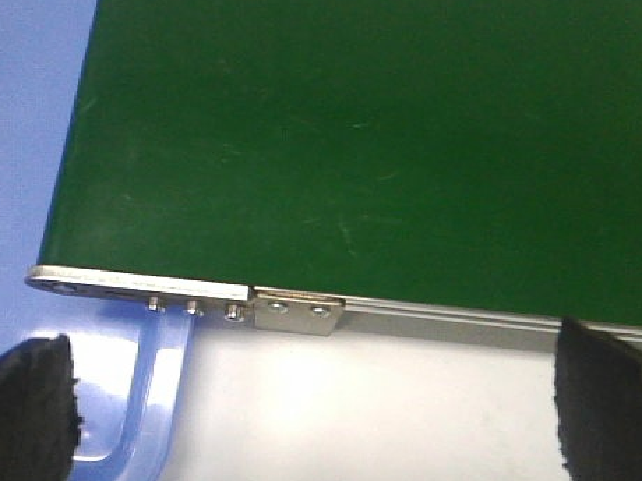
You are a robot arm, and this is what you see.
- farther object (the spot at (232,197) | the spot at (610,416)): The spot at (232,197)
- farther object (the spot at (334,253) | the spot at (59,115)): The spot at (59,115)
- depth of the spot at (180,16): 27.5 centimeters
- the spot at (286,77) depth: 27.0 centimeters
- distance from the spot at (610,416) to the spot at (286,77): 20.4 centimeters
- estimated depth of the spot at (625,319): 25.1 centimeters
